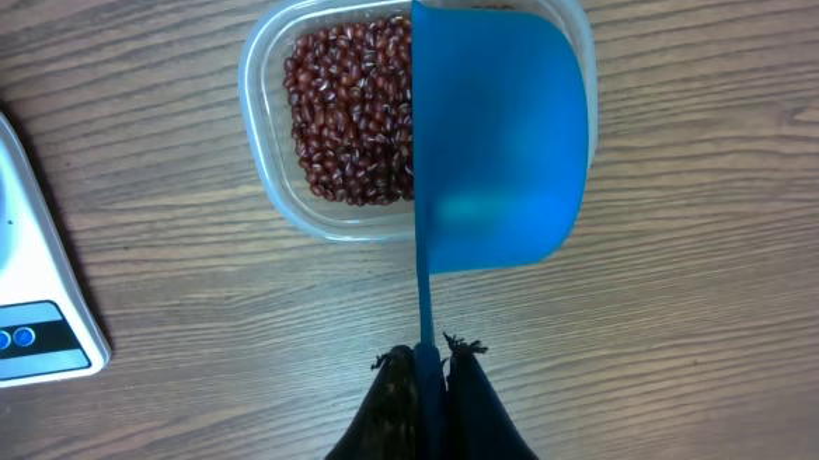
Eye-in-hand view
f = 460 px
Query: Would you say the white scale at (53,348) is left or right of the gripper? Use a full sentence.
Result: For alignment with the white scale at (53,348), the direction of travel is left.
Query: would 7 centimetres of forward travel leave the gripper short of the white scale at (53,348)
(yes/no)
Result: Yes
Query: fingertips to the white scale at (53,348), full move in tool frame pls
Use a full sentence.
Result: Using the gripper's own axes, the move from the fingertips to the white scale at (53,348) is 24.7 centimetres to the left, 12.9 centimetres down and 14.7 centimetres forward.
